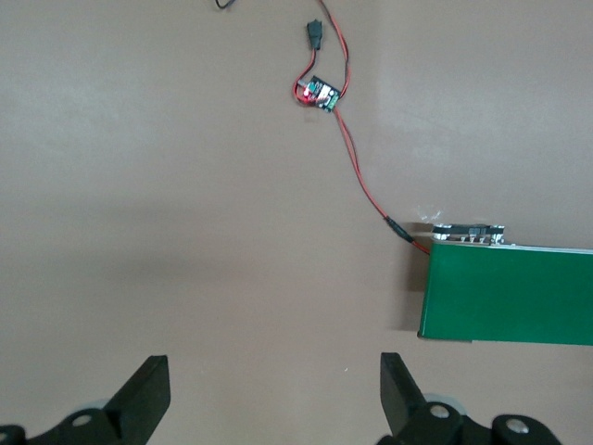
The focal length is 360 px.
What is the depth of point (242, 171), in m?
0.56
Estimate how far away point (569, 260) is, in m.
0.53
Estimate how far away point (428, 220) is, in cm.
58.3
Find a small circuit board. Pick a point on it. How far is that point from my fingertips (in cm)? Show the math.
Where the fingertips would meet: pixel (276, 362), depth ~ 16.4 cm
Small circuit board: pixel (320, 93), depth ~ 53.1 cm
Ahead = object depth - fingertip depth = 53.1 - 16.4 = 36.7 cm
Right of the fingertips ~ 4.1 cm
Down from the fingertips ~ -26.0 cm
Total distance = sqrt(ahead**2 + right**2 + down**2) = sqrt(36.7**2 + 4.1**2 + (-26.0)**2) = 45.2 cm
